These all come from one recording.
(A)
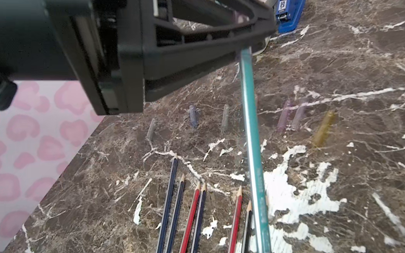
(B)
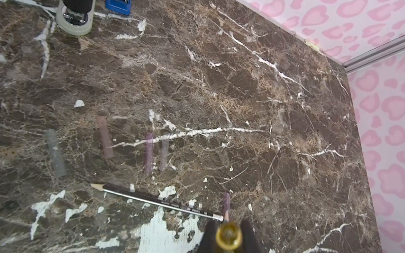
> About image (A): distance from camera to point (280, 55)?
That's 17.0 inches.
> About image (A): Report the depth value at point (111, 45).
It's roughly 4.7 inches from the lens.
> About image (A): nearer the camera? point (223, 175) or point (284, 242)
Point (284, 242), by the look of it.
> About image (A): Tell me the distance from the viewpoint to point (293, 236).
Roughly 9.8 inches.
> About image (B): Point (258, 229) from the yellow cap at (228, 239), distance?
12.6 inches
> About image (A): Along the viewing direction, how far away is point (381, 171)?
Roughly 9.4 inches from the viewpoint.
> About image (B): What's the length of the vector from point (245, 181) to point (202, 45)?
Straight line: 9.4 inches.
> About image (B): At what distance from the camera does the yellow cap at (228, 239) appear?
The camera is 3.2 inches from the yellow cap at (228, 239).
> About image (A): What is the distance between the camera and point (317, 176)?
About 10.7 inches.
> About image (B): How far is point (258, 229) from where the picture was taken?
14.3 inches from the camera.
